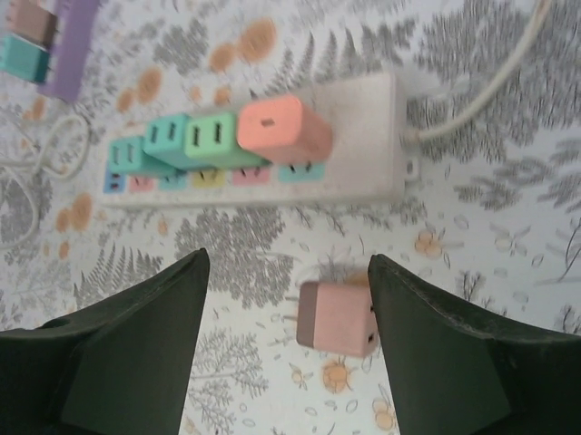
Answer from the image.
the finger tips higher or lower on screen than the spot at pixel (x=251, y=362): higher
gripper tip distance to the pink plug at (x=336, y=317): 8.0cm
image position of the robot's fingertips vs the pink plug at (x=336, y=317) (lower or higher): higher
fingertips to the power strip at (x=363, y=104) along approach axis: 11.1cm
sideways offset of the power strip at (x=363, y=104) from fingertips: right by 4.5cm
